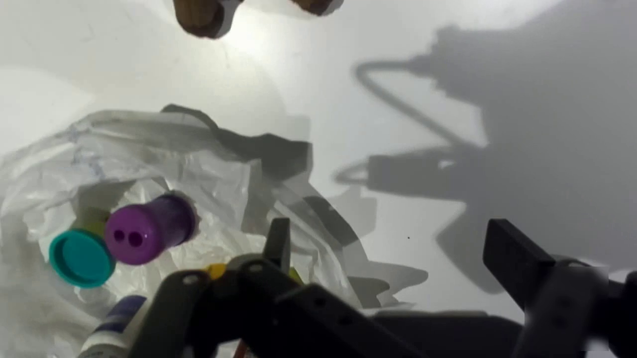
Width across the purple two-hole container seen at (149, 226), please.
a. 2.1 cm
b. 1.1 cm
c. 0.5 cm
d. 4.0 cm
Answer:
d
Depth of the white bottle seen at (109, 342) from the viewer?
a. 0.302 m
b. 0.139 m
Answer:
a
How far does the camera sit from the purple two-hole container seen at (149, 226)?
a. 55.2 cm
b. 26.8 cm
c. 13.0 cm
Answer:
b
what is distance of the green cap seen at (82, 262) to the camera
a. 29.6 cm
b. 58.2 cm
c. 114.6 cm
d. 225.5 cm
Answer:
a
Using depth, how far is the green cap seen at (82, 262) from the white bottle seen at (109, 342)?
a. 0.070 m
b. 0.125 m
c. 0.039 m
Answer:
a
